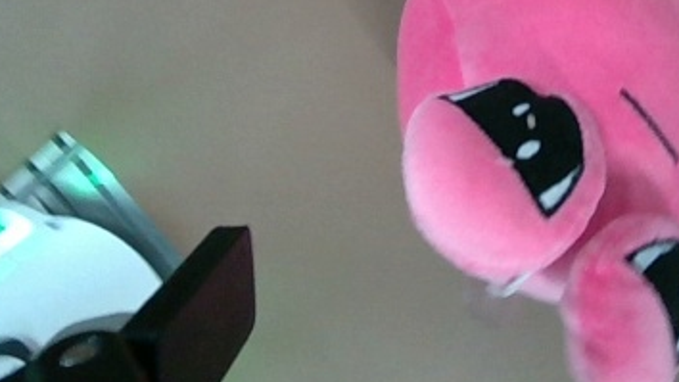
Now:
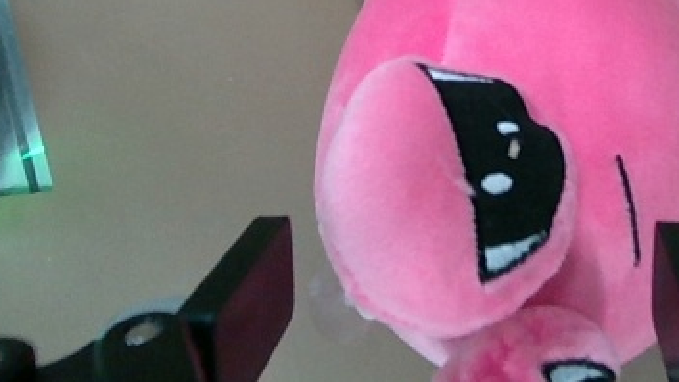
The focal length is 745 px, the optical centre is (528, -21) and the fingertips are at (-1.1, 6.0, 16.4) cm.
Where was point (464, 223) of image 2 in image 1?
[515, 185]
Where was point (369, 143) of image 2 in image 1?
[426, 163]
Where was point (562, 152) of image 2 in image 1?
[570, 107]
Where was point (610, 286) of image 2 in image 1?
[663, 185]
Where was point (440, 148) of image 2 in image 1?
[476, 144]
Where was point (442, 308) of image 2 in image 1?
[527, 246]
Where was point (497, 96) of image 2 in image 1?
[505, 91]
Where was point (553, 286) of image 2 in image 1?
[617, 204]
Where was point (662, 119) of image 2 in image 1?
[645, 48]
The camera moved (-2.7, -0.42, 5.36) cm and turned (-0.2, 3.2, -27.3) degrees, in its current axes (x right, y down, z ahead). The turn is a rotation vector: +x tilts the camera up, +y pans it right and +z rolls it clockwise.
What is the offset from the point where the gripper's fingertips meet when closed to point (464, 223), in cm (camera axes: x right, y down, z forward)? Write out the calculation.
Same point in image 1: (515, 185)
Lens distortion: small
Corrected for the turn = (515, 185) rotated by (0.2, -3.2, 27.3) degrees = (382, 145)
Disparity in x = 382 - 464 = -82 px
Pixels from centre = 382 - 528 = -146 px
Depth = (focal length * move right - pixels from centre * move ahead) / disparity = (745 * (-2.7) - (-146) * 5.36) / (-82) = (-2011.5 - (-782.56)) / (-82) = -1228.94 / (-82) = 15.0 cm
Right of the camera = (x - centre x) * depth / focal length = (464 - 528) * 15.0 / 745 = -1.3 cm
Down from the camera = (y - centre y) * depth / focal length = (223 - (-21)) * 15.0 / 745 = 4.9 cm
Offset = (right, down, depth) - fingertips = (-1.3, 4.9, 15.0) - (-1.1, 6.0, 16.4) = (-0.2, -1.1, -1.4) cm
Between the fingers? maybe
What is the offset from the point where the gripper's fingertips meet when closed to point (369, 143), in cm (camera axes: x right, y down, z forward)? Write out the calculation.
Same point in image 1: (426, 163)
Lens distortion: small
Corrected for the turn = (426, 163) rotated by (0.2, -3.2, 27.3) degrees = (311, 85)
Disparity in x = 311 - 369 = -58 px
Pixels from centre = 311 - 528 = -217 px
Depth = (focal length * move right - pixels from centre * move ahead) / disparity = (745 * (-2.7) - (-217) * 5.36) / (-58) = (-2011.5 - (-1163.12)) / (-58) = -848.38 / (-58) = 14.6 cm
Right of the camera = (x - centre x) * depth / focal length = (369 - 528) * 14.6 / 745 = -3.1 cm
Down from the camera = (y - centre y) * depth / focal length = (143 - (-21)) * 14.6 / 745 = 3.2 cm
Offset = (right, down, depth) - fingertips = (-3.1, 3.2, 14.6) - (-1.1, 6.0, 16.4) = (-2.0, -2.8, -1.8) cm
Between the fingers? no
